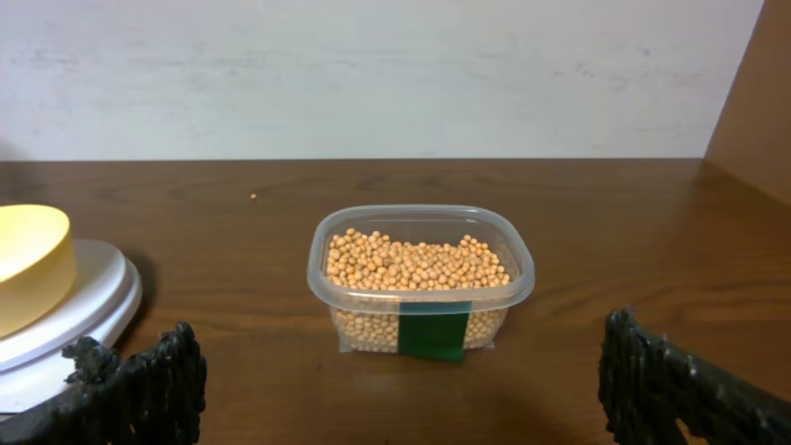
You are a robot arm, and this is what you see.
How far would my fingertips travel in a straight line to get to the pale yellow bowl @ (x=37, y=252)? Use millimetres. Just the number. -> 300
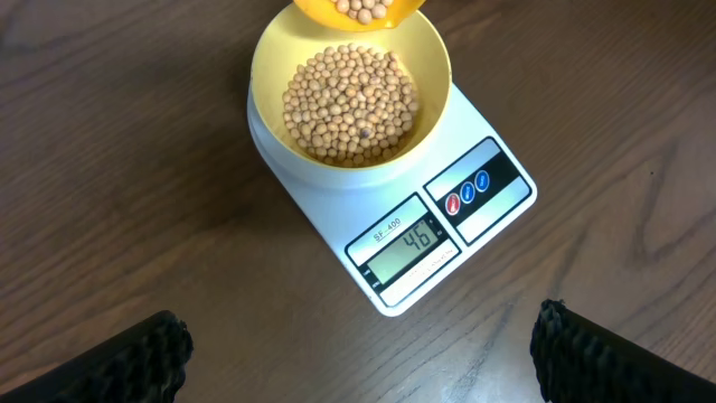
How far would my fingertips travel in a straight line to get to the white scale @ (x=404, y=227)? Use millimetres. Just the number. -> 170
